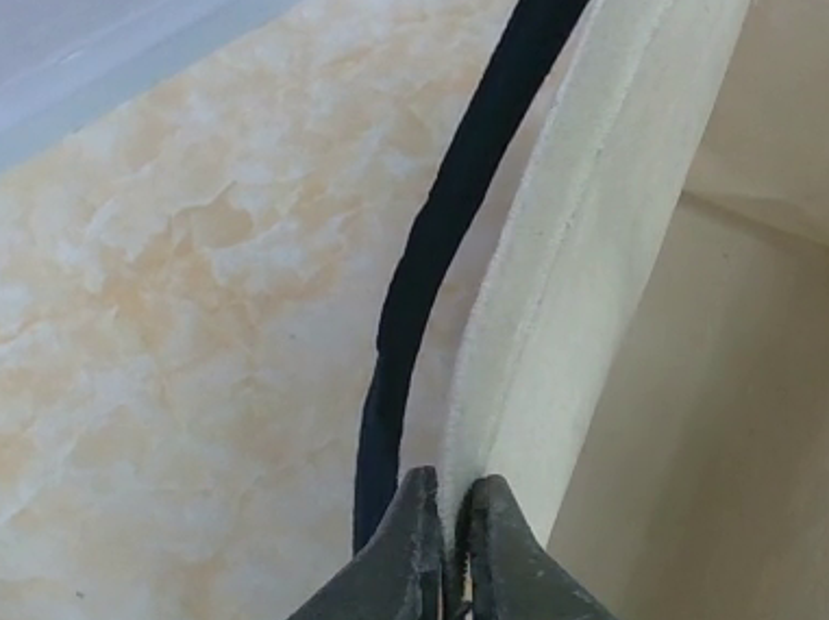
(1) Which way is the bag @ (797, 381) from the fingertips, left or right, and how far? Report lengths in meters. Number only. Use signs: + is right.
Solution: 0.145
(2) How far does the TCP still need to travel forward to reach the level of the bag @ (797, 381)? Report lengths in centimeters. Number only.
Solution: 15.9
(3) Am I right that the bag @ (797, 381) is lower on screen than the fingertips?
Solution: no
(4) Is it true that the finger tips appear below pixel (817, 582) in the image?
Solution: no
